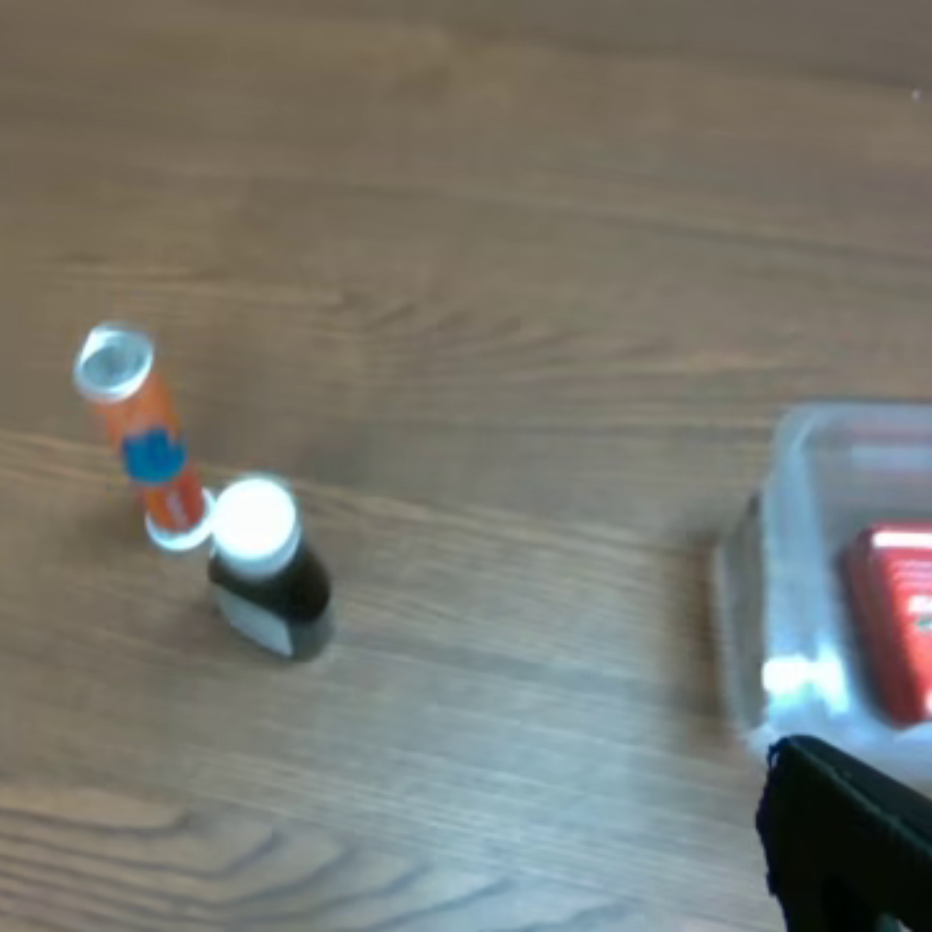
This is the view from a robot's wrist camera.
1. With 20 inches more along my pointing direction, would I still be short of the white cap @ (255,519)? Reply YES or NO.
NO.
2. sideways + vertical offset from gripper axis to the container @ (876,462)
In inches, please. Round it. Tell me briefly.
Shift 9 inches right and 3 inches down.
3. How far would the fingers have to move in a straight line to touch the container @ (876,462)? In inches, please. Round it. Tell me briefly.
The container @ (876,462) sits 13 inches from the gripper's fingertips.
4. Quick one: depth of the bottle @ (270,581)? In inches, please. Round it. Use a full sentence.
The z-distance from the camera to the bottle @ (270,581) is 12 inches.
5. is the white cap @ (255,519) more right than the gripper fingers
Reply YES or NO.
NO.
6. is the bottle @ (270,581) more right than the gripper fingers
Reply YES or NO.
NO.
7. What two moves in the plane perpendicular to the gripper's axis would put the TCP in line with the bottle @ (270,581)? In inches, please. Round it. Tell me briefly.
The gripper should go 1 inch left and 4 inches down.
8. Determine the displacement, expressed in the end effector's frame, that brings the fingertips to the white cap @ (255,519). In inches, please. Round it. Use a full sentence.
Shift 1 inch to the left, 3 inches down and 7 inches forward.
